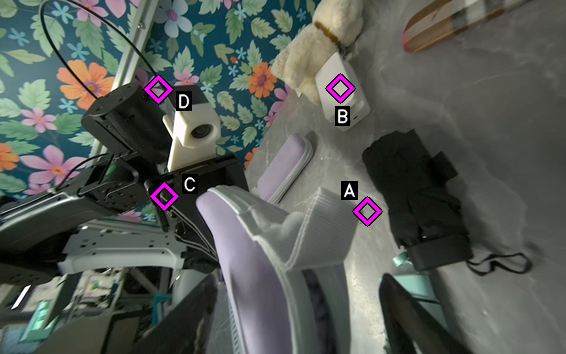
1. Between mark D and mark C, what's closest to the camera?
Mark C
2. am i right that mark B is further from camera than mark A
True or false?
True
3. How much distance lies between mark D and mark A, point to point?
609 mm
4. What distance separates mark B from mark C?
321 mm
